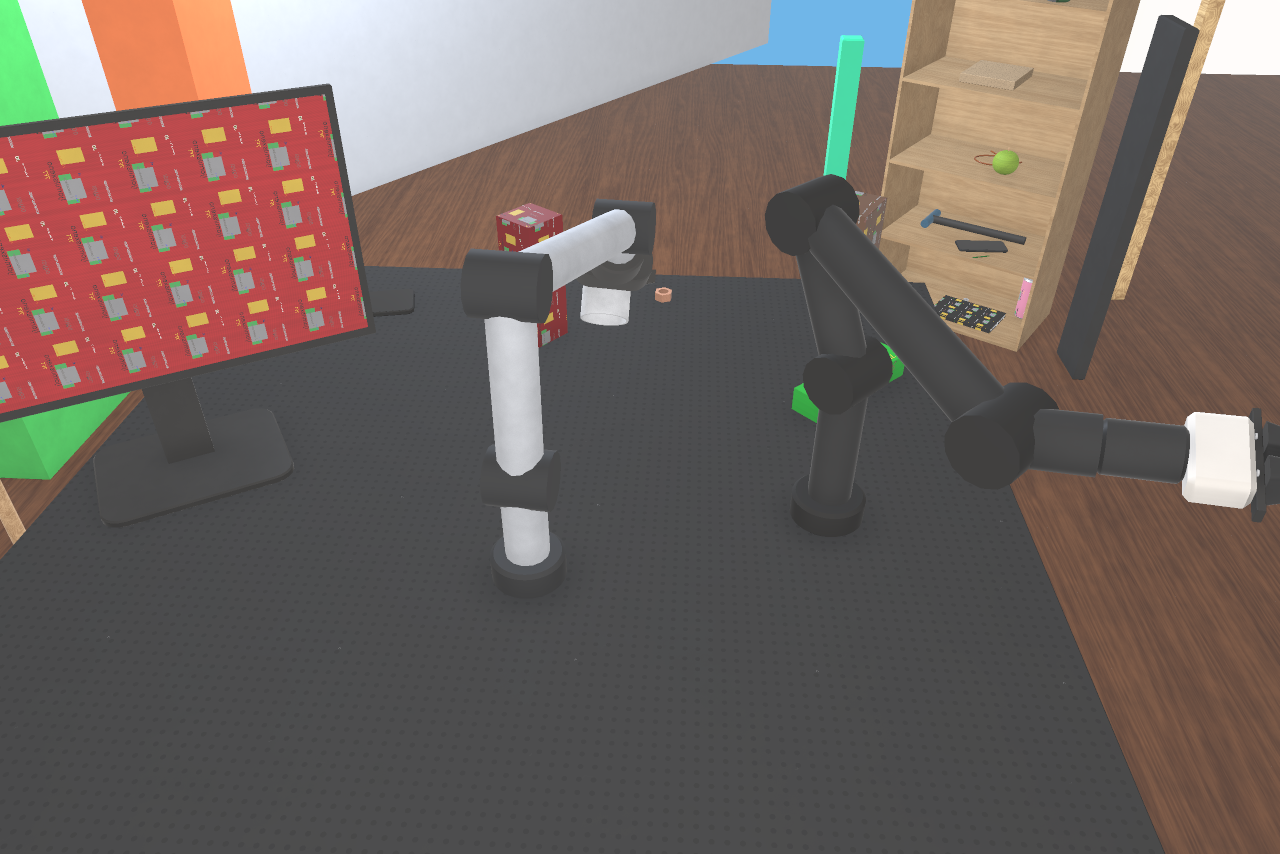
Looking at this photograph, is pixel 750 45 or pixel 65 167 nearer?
pixel 65 167

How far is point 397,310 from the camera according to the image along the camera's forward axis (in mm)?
1504

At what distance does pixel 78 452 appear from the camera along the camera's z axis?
2411 millimetres

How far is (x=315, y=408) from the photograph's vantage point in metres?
1.290

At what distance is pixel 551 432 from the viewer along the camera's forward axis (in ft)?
4.090

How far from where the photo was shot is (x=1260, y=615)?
6.459 feet

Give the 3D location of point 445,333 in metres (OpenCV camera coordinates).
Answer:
(-0.303, -0.146, 1.461)

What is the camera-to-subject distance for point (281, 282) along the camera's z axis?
1.112m

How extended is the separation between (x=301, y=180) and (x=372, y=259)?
2.381 meters

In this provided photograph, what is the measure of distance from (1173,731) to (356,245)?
1.653 metres

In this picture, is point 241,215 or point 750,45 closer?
point 241,215

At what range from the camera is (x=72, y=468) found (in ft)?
7.731

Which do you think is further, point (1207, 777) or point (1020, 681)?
point (1207, 777)

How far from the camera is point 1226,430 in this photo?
0.701 m

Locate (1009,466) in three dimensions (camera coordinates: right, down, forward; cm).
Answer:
(28.6, 3.1, 72.6)

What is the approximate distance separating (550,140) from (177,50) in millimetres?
2401

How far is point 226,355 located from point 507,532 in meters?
0.436

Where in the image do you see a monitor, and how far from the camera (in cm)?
[175,277], 105.0 cm
